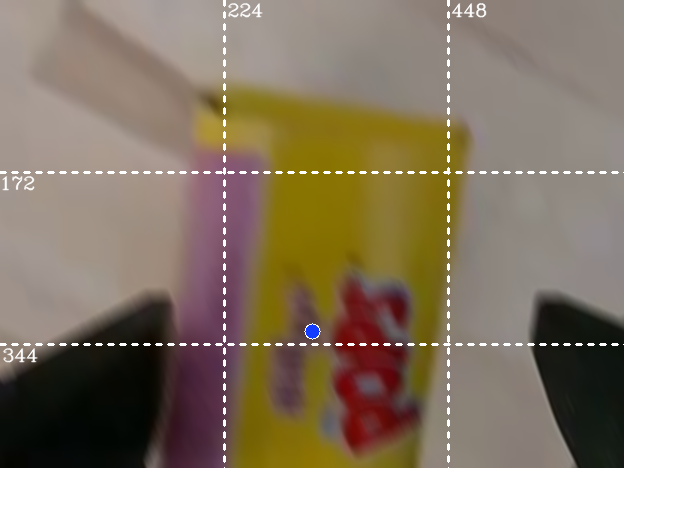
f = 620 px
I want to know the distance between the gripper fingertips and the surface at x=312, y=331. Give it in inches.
1.0
